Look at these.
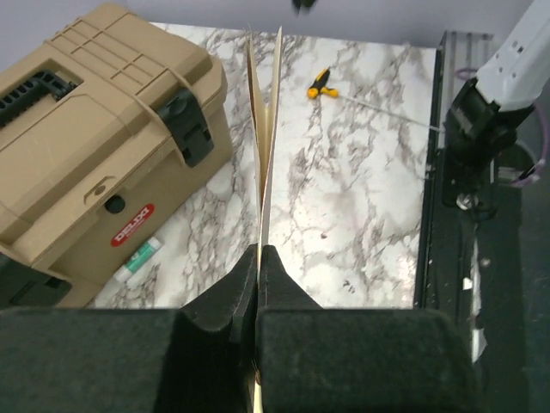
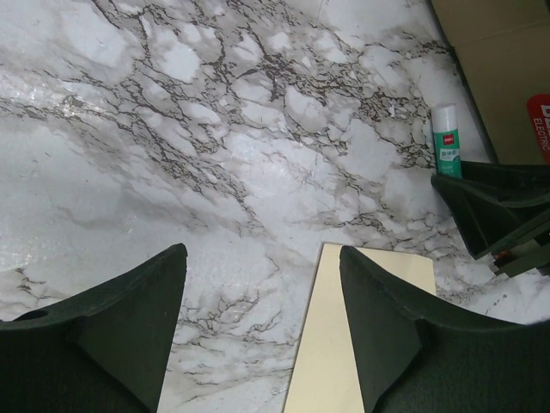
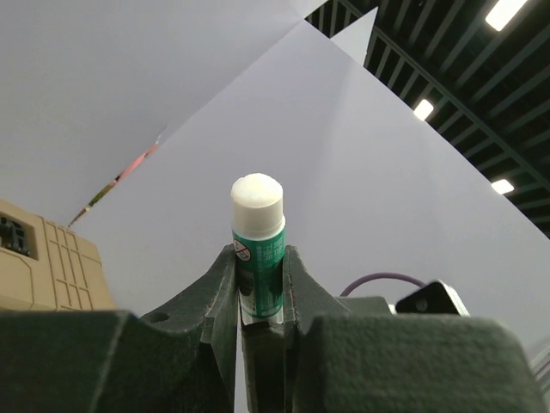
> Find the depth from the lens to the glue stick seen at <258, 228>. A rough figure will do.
~5 inches.
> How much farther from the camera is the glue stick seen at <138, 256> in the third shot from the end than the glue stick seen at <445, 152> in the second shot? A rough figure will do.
8 inches.
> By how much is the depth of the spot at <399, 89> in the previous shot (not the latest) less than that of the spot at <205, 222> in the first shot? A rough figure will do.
11 inches.
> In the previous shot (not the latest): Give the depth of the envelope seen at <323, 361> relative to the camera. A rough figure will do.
~12 inches.
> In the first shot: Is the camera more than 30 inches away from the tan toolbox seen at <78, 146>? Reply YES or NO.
NO.
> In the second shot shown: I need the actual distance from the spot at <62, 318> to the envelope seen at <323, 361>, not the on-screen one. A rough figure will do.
~10 inches.
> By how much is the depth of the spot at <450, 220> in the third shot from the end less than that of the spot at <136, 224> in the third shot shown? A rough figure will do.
16 inches.
